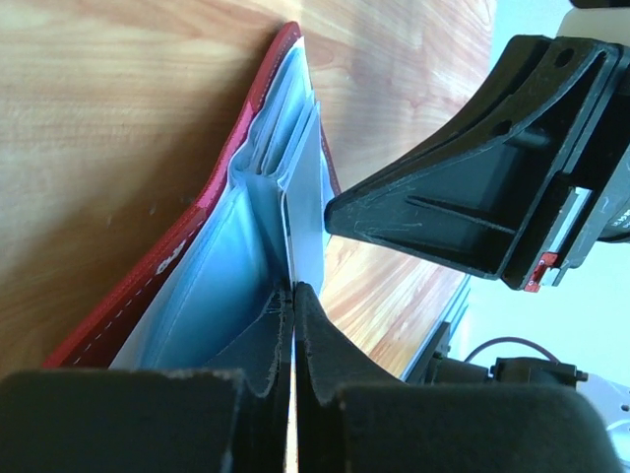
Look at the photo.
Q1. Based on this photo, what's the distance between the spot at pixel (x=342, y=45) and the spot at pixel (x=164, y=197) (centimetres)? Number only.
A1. 13.4

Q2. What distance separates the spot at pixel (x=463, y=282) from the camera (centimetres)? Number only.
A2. 68.5

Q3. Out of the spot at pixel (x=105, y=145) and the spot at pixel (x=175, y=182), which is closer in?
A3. spot at pixel (x=105, y=145)

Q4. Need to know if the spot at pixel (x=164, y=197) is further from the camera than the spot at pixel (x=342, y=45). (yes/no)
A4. no

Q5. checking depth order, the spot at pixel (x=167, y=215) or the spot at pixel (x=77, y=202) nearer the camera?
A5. spot at pixel (x=77, y=202)

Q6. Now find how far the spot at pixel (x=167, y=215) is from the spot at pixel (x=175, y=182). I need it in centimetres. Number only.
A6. 1.0

